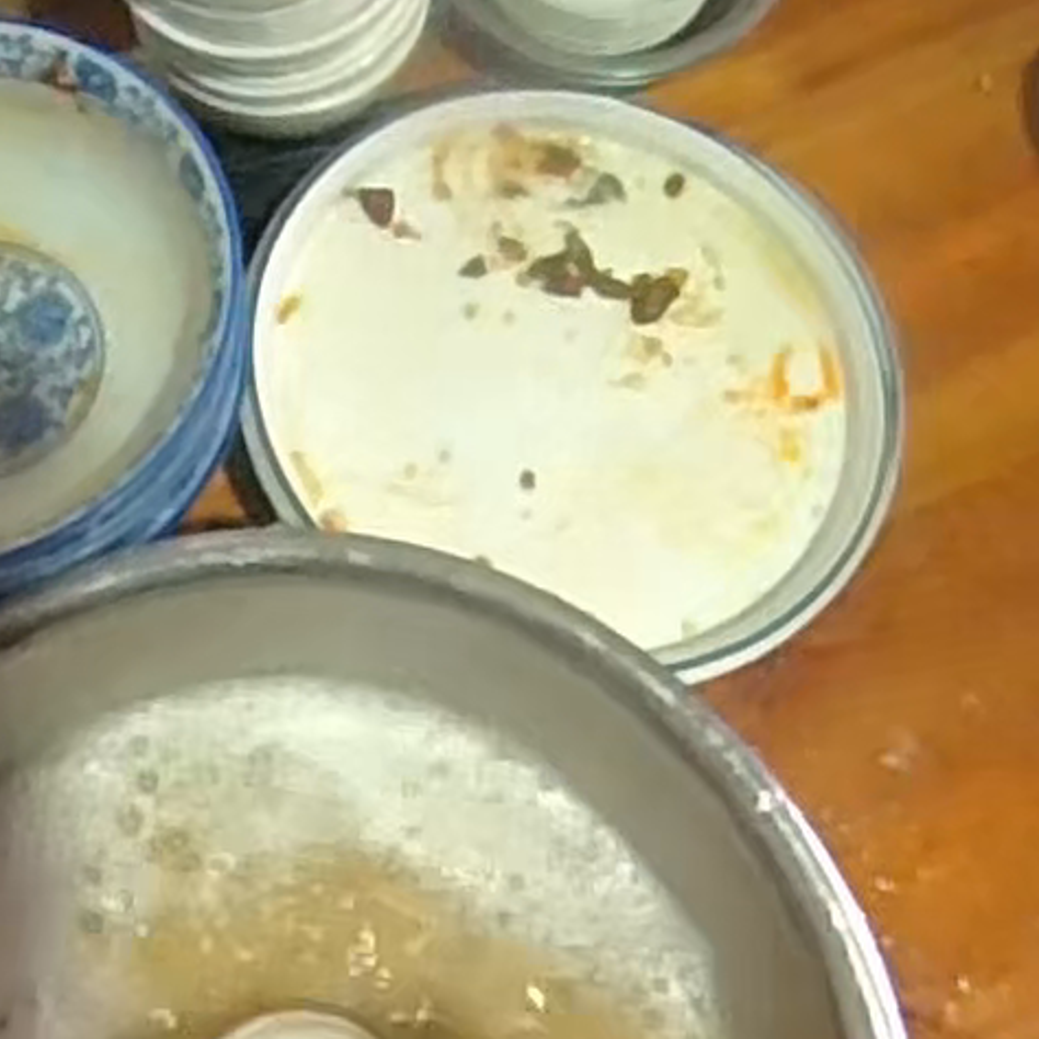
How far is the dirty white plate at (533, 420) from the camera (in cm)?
61.2
